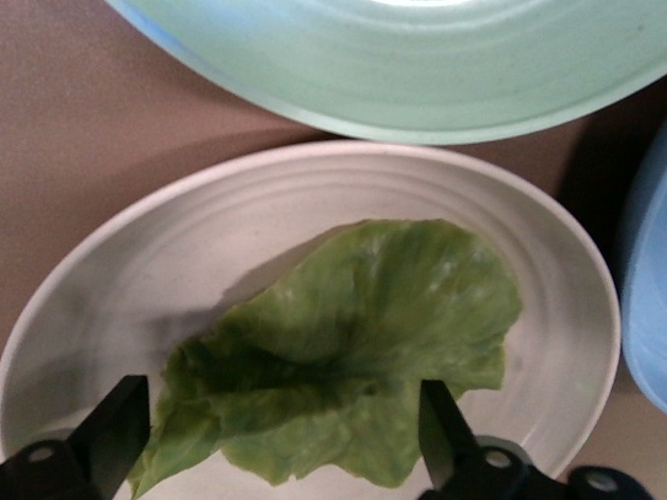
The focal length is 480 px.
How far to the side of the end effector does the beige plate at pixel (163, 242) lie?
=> left 3.0 cm
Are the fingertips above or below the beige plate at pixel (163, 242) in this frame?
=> below
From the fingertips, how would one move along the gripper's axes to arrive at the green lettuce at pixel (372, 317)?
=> right 2.9 cm; up 3.4 cm; back 1.2 cm
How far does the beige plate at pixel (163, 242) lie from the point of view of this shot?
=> roughly 12.7 cm
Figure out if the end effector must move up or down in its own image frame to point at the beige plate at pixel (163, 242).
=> up
